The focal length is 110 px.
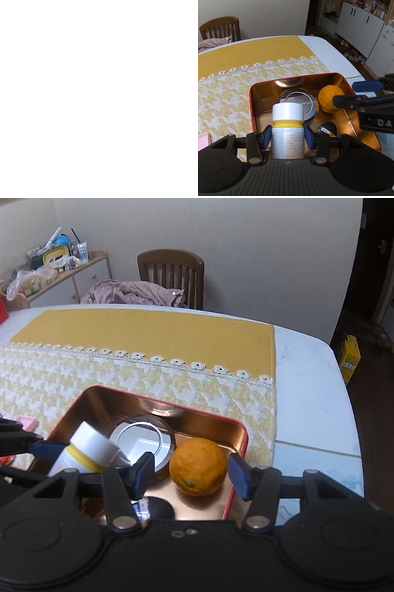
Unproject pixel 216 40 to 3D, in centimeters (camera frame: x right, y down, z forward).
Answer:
(-59.4, -44.4, 61.6)

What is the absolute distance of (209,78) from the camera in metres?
0.248

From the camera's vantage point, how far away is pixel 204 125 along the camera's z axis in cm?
17.6

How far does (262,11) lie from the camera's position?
2.548ft

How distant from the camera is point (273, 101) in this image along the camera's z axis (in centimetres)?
22.2

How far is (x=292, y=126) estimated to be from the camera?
129 millimetres

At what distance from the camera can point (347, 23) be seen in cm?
170.2

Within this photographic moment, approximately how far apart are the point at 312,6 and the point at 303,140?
10.124 feet

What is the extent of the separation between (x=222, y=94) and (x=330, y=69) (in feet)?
1.002

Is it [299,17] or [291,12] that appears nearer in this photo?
[291,12]

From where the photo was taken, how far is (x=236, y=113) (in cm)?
20.6

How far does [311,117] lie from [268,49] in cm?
27.2

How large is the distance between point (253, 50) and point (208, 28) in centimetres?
83.3

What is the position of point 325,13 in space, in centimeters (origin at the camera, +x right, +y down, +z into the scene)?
(77.9, -209.9, 218.7)

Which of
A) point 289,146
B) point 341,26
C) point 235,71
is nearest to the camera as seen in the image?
point 289,146

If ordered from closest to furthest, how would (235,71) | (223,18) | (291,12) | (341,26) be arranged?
(235,71) → (223,18) → (291,12) → (341,26)

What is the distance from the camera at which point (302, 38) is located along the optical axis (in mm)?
428

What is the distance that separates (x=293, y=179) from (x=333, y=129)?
0.530 feet

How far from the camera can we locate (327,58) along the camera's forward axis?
1.188 ft

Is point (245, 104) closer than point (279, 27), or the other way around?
point (245, 104)

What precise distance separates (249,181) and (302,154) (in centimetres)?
8.8

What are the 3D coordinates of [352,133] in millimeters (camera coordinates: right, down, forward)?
(118, 73, 205)

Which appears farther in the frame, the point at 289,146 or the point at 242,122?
the point at 242,122
